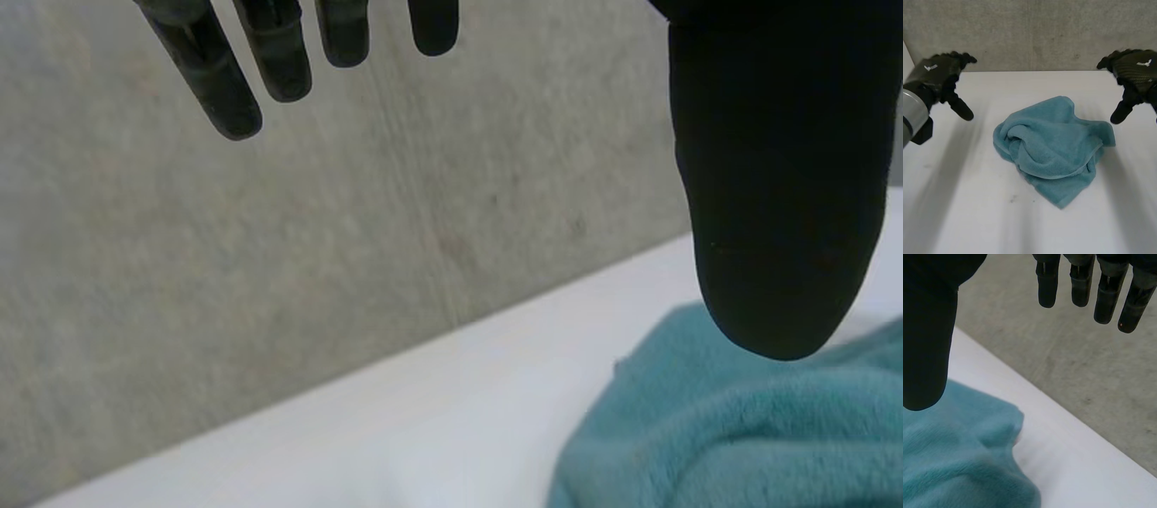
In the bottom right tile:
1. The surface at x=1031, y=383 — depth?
78 centimeters
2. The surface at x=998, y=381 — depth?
69 centimeters
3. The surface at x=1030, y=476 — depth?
46 centimeters
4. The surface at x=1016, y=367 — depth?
80 centimeters
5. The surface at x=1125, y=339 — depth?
61 centimeters
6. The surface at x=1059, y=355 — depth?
71 centimeters
